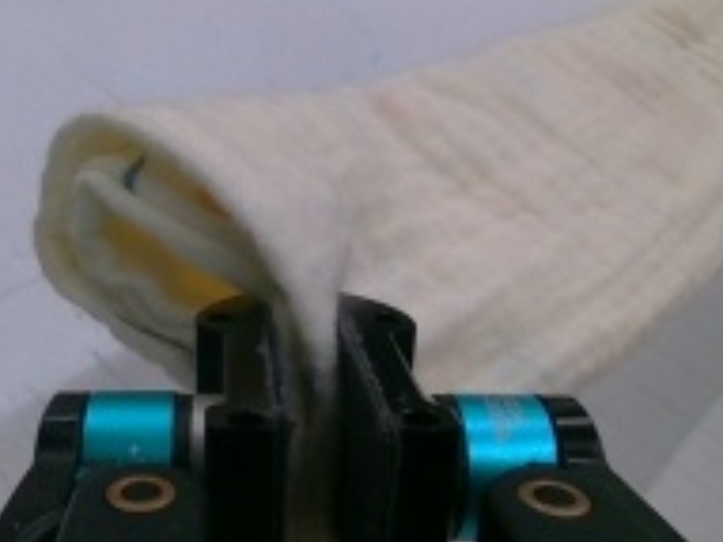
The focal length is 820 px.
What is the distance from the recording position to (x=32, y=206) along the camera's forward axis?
9.52 inches

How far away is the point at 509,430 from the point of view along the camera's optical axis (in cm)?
8.2

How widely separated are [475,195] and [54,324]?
11.4 cm

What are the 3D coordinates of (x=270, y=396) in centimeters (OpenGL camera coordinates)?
(-0.9, -1.2, -8.1)

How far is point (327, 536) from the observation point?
95mm

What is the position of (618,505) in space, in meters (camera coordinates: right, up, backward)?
(0.021, -0.020, -0.072)

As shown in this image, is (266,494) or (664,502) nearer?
(266,494)

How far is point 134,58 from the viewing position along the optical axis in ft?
1.052

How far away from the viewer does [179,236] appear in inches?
4.30

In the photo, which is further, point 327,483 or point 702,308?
point 702,308

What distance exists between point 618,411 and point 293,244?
0.160 meters

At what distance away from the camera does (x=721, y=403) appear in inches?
10.07

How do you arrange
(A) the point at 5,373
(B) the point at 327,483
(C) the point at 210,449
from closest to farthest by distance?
(C) the point at 210,449 < (B) the point at 327,483 < (A) the point at 5,373

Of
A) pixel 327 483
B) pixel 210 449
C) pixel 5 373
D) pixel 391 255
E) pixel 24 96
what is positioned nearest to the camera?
pixel 210 449

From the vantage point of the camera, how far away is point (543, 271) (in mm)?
165

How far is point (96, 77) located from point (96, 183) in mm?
217

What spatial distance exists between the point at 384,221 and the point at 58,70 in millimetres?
203

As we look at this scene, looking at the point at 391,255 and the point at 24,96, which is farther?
the point at 24,96

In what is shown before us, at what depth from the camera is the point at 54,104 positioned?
28.5cm

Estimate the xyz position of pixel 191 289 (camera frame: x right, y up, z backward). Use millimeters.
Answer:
(-25, -3, -116)

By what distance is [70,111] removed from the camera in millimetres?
283

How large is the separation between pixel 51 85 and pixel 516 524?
0.274 metres
